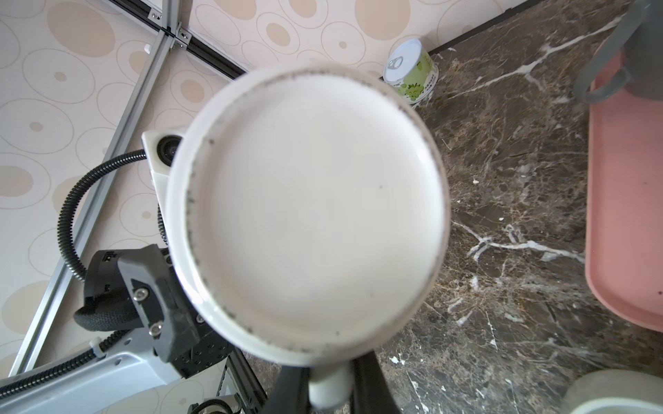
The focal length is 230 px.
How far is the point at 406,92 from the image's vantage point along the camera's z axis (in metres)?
0.414

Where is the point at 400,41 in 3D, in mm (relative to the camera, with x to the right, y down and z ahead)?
(143, -314, 476)

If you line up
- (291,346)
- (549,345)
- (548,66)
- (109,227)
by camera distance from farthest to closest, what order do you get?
(109,227) > (548,66) > (549,345) > (291,346)

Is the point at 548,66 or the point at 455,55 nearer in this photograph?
the point at 548,66

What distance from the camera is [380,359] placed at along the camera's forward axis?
1.109ft

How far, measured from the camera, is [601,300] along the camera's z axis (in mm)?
190

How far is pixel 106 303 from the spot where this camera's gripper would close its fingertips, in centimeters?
21.1

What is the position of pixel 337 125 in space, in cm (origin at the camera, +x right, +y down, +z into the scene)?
(0.2, -2.0, 6.1)

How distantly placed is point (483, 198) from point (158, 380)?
0.419 meters

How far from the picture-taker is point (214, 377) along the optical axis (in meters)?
0.685

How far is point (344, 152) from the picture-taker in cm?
6.3

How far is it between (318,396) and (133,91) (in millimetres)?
736

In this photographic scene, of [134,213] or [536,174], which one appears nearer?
[536,174]

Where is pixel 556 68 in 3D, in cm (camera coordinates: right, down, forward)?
(26.9, -15.2, 27.5)

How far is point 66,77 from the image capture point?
19.66 inches

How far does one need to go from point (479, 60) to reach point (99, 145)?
78.3 cm

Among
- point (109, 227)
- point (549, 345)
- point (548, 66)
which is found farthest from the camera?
point (109, 227)

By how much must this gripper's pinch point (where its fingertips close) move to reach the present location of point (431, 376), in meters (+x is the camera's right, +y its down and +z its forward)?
(0.123, 0.146, 0.188)

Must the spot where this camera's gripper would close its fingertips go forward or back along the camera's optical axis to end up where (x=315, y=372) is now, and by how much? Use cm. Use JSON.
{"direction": "back", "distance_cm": 2.6}

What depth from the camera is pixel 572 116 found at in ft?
0.826

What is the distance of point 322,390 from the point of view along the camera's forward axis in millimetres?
70

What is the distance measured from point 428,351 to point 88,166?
0.752m

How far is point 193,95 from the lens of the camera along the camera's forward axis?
2.111ft

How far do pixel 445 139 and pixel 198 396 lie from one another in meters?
0.879

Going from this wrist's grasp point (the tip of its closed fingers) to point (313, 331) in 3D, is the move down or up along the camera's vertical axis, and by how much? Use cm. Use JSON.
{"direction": "up", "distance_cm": 2.0}

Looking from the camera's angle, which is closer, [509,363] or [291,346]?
[291,346]

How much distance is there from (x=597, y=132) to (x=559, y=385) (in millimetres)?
226
